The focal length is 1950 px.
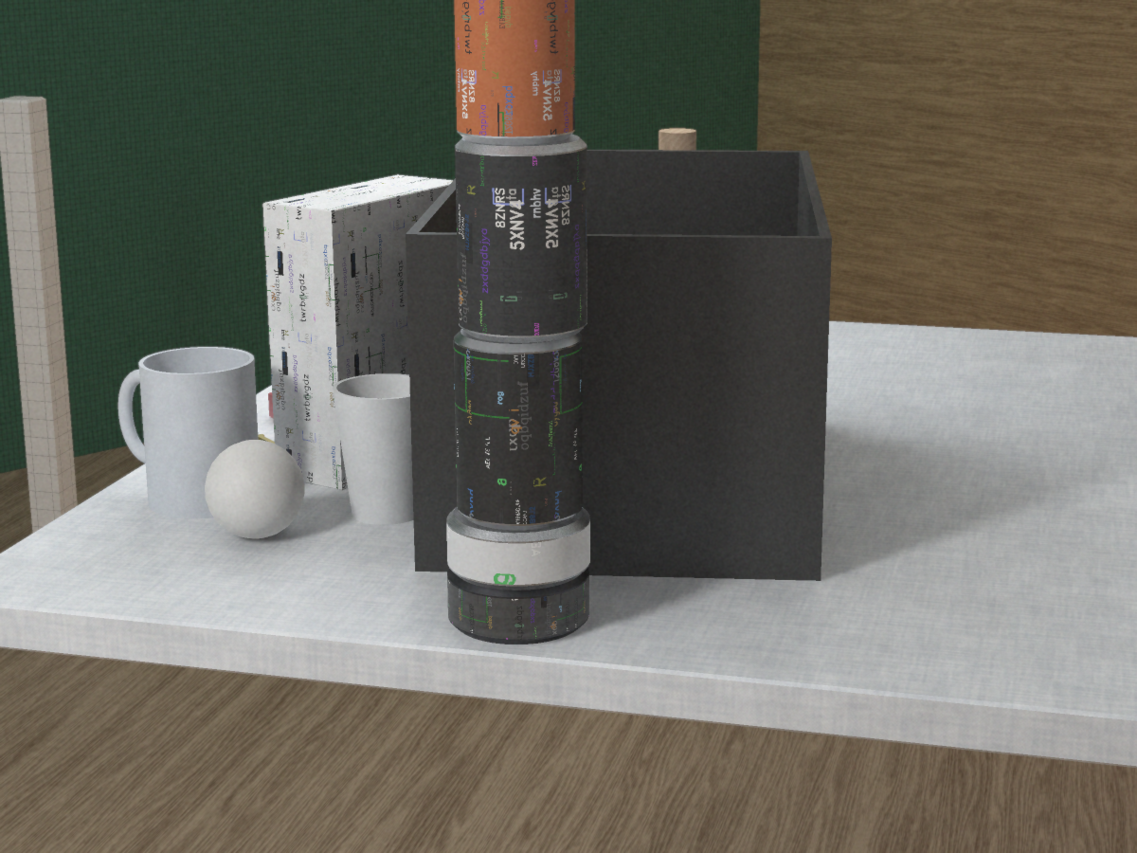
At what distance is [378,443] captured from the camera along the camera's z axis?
1324 millimetres

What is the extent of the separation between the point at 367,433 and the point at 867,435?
440mm

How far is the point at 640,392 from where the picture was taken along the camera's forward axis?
121.3 cm

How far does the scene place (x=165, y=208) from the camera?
4.275 metres

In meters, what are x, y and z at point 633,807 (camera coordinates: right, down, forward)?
(0.088, 0.518, 2.653)

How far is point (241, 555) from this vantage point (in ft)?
4.224

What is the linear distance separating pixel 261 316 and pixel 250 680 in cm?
158.2

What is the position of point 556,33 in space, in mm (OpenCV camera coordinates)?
(-6, -213, 1054)

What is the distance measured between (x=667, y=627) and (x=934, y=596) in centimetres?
17.5

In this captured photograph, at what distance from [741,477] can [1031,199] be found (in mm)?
3828

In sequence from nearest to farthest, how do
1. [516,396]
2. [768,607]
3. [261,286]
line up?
[516,396]
[768,607]
[261,286]

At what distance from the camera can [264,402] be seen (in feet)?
5.443

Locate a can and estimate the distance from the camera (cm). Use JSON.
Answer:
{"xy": [518, 553], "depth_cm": 111.4}

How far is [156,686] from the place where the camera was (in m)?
3.053

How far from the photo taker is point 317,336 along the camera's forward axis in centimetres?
139.9

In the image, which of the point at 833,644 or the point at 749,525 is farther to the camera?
the point at 749,525

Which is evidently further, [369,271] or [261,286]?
[261,286]

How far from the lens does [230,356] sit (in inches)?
55.26
